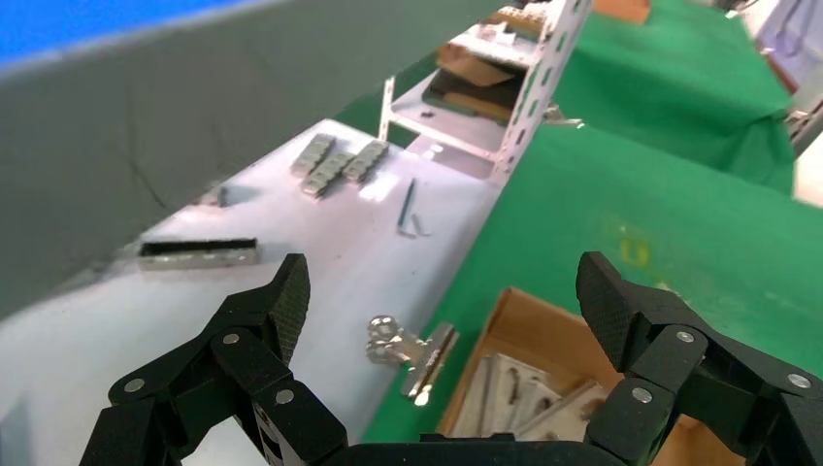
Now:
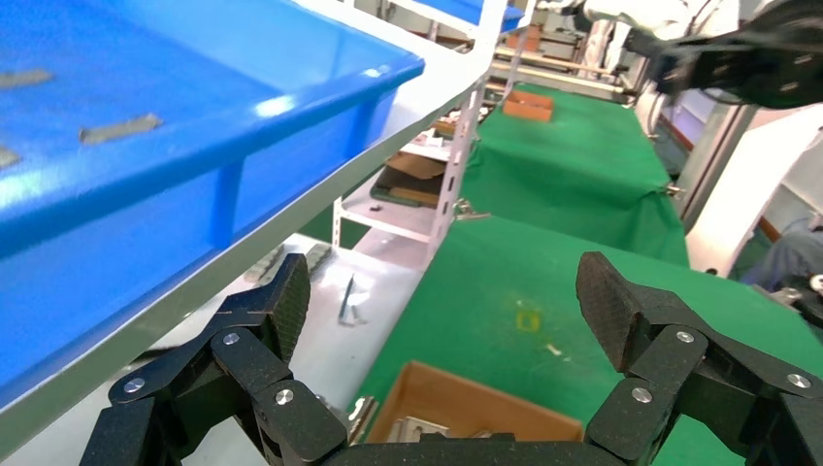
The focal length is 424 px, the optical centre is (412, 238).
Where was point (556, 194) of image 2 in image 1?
[645, 111]
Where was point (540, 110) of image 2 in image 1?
[636, 8]
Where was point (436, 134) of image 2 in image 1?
[507, 29]
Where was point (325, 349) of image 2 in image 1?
[382, 260]
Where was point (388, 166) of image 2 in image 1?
[442, 68]
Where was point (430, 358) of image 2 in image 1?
[520, 285]
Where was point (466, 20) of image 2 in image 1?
out of view
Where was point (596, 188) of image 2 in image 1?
[696, 107]
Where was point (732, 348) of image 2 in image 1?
on the gripper
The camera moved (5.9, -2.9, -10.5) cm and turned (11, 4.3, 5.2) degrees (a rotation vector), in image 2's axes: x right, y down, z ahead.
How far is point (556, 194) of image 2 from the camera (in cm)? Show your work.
Match in image 1: (645, 111)
Lens distortion: small
Without the rotation = (645, 111) rotated by (-11, -4.3, -5.2) degrees = (589, 181)
Parallax in x = 589 - 556 = 33 px
Pixels from centre = 589 - 412 = 177 px
Depth = (focal length * move right - pixels from centre * move ahead) / parallax = (424 * 5.9 - 177 * (-10.5)) / 33 = (2501.6 - (-1858.5)) / 33 = 4360.1 / 33 = 132.1 cm
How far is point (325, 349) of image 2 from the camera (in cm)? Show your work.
Match in image 1: (382, 260)
Lens distortion: small
Without the rotation = (382, 260) rotated by (-11, -4.3, -5.2) degrees = (354, 348)
Parallax in x = 354 - 325 = 29 px
Pixels from centre = 354 - 412 = -58 px
Depth = (focal length * move right - pixels from centre * move ahead) / parallax = (424 * 5.9 - (-58) * (-10.5)) / 29 = (2501.6 - 609) / 29 = 1892.6 / 29 = 65.3 cm
